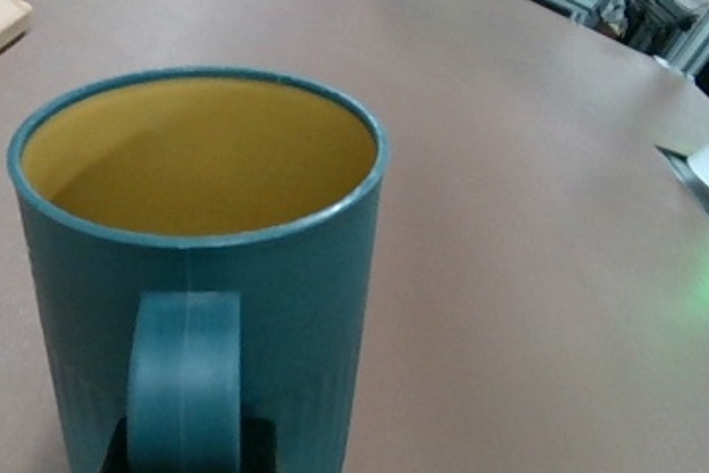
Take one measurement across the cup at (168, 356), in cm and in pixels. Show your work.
Real size: about 6.4 cm
Edge pixels: (54, 380), (360, 318)
Size in pixels = sqrt((360 - 54)^2 + (380 - 318)^2) = 312 px
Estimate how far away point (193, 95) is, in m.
0.188
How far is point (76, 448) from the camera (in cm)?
16.9
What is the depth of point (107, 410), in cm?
14.9
